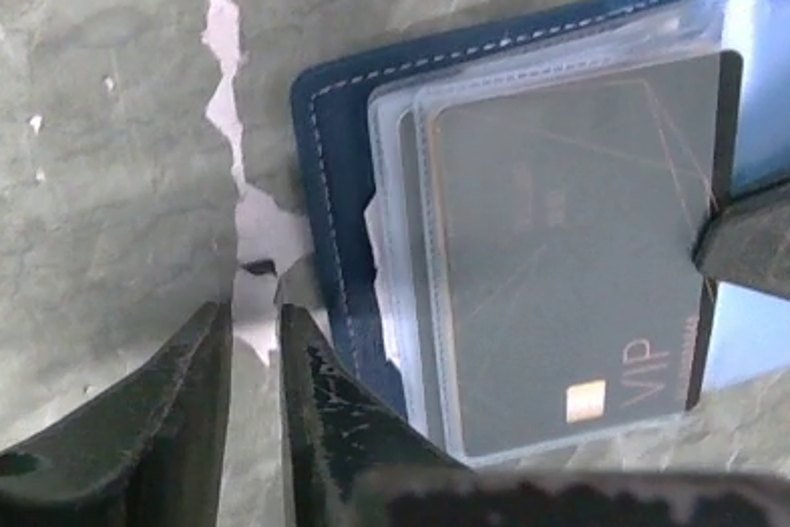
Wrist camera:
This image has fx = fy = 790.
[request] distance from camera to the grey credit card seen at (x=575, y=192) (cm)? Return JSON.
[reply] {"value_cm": 14.3}
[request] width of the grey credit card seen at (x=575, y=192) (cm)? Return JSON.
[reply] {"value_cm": 5.3}
